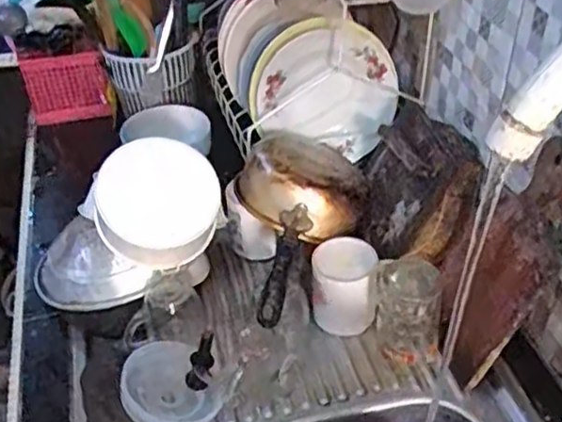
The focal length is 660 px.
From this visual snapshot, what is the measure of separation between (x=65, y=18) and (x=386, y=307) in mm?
853

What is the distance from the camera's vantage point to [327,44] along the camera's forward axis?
959 mm

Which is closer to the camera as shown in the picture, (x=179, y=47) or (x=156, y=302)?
(x=156, y=302)

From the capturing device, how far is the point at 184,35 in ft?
3.94

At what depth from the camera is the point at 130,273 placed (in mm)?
849

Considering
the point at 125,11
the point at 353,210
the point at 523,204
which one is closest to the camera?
the point at 523,204

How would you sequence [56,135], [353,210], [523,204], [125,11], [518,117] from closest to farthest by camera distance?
[518,117] < [523,204] < [353,210] < [125,11] < [56,135]

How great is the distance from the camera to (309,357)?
0.87m

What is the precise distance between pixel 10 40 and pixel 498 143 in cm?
112.3

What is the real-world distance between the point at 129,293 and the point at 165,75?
500 mm

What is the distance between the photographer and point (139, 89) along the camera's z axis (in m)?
1.18

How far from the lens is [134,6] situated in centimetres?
113.9

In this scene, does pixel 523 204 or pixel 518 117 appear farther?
pixel 523 204

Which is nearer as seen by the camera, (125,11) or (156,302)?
(156,302)

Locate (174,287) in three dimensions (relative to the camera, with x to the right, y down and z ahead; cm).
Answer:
(-13.1, 9.5, 82.0)

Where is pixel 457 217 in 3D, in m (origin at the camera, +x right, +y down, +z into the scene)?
(0.227, 0.008, 0.851)

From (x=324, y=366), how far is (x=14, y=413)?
381mm

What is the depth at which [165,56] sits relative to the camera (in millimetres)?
1176

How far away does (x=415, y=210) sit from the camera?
85.2 cm

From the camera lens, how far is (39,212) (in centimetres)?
109.9

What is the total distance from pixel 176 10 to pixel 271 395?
707 millimetres

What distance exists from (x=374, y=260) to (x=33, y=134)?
803 millimetres

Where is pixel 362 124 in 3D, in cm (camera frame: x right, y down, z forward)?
(12.7, -13.3, 102.6)
